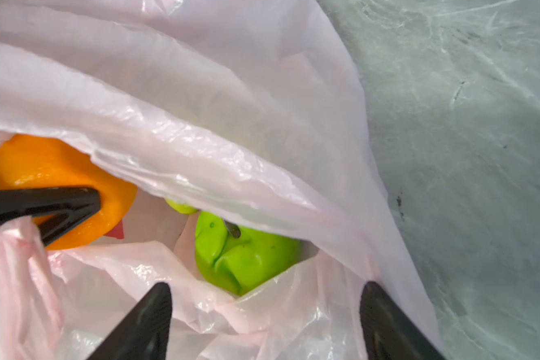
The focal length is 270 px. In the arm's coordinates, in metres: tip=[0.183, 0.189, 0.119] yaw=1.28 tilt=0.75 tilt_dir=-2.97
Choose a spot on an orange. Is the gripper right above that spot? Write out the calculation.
Orange: at (53, 164)
Going straight down, the gripper lands at: (322, 244)
Gap right in the picture ≈ -0.103 m
Gap up in the picture ≈ 0.045 m
Picture right, in the arm's axes = (cos(yaw), sin(yaw)) = (cos(1.28), sin(1.28)) = (0.287, 0.958)
Picture up, in the arm's axes = (-sin(yaw), cos(yaw)) = (-0.958, 0.287)
Move = gap right × picture right + gap up × picture up = -0.103 × (0.287, 0.958) + 0.045 × (-0.958, 0.287) = (-0.073, -0.086) m
New position = tip + move = (0.183, 0.189) + (-0.073, -0.086) = (0.110, 0.103) m
Length of the move = √((-0.073)² + (-0.086)²) = 0.113 m
Lined up (within 0.02 m)? 0.113 ≥ 0.02, so no
